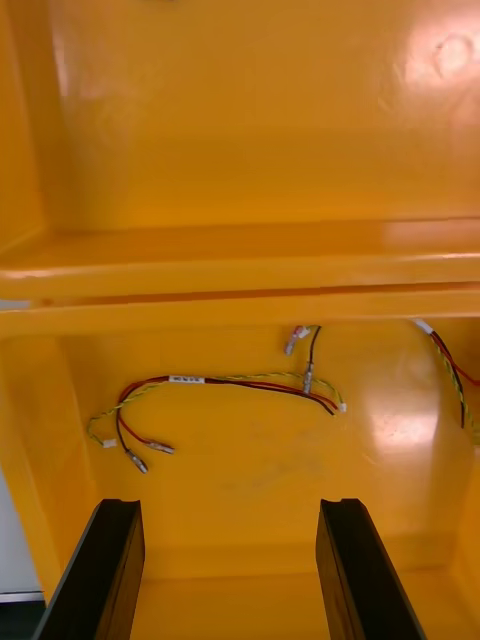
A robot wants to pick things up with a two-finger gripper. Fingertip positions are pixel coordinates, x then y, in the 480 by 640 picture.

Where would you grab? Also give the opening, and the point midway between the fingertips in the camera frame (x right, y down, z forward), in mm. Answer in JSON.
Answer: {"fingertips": [[289, 363], [327, 365]], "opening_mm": 26, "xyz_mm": [52, 30, 267]}

